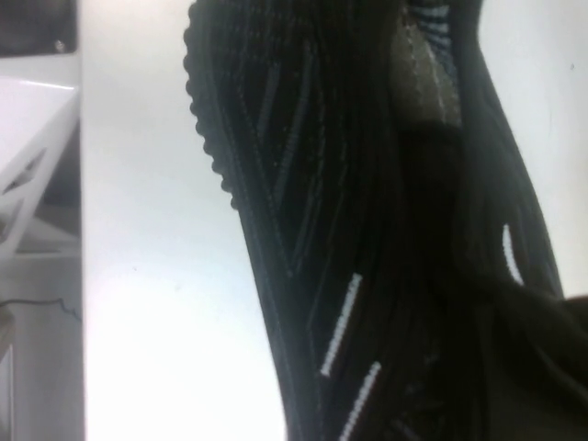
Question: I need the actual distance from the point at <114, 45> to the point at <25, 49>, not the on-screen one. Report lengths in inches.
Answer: 3.0 inches.

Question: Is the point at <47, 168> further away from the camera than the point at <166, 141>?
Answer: Yes.

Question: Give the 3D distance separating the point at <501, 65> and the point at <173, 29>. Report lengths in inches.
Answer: 9.9 inches.

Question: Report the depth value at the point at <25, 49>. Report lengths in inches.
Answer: 17.3 inches.

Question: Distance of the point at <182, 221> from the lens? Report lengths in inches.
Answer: 15.7 inches.

